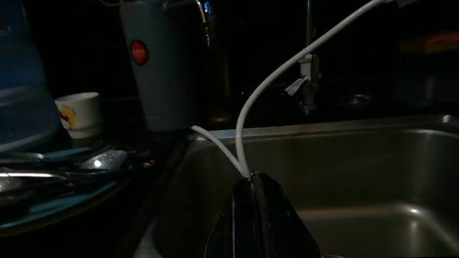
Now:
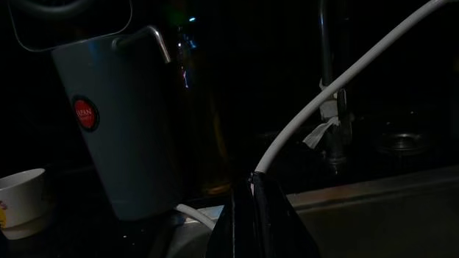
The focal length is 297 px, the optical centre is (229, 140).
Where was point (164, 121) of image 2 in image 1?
[190, 65]
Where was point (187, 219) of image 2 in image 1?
[199, 137]
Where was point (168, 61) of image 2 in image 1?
[204, 22]
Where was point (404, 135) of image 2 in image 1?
[359, 95]
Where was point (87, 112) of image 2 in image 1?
[141, 51]
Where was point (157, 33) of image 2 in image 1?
[198, 3]
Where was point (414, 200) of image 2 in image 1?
[355, 136]
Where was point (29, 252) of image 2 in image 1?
[92, 144]
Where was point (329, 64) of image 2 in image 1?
[310, 36]
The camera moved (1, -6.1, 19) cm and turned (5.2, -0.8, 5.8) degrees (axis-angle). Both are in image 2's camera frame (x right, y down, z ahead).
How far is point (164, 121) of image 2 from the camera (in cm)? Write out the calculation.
Same point in image 1: (190, 65)
Lens distortion: small
With the camera's turn undone = (190, 65) rotated by (-5.2, 0.8, -5.8) degrees = (189, 97)
Shift in x = 189 - 164 = 25 px
Pixels from centre = 189 - 229 = -40 px
Depth = (focal length * move right - pixels from centre * move ahead) / shift = (297 * 1 - (-40) * 19) / 25 = (297 - (-760)) / 25 = 1057 / 25 = 42.3 cm
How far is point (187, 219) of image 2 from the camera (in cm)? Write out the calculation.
Same point in image 1: (199, 137)
Lens distortion: small
With the camera's turn undone = (199, 137) rotated by (-5.2, 0.8, -5.8) degrees = (204, 167)
Shift in y = 167 - 219 = -52 px
Pixels from centre = 167 - 140 = 27 px
Depth = (focal length * move down - pixels from centre * move ahead) / shift = (297 * (-6.1) - 27 * 19) / (-52) = (-1811.7 - 513) / (-52) = -2324.7 / (-52) = 44.7 cm
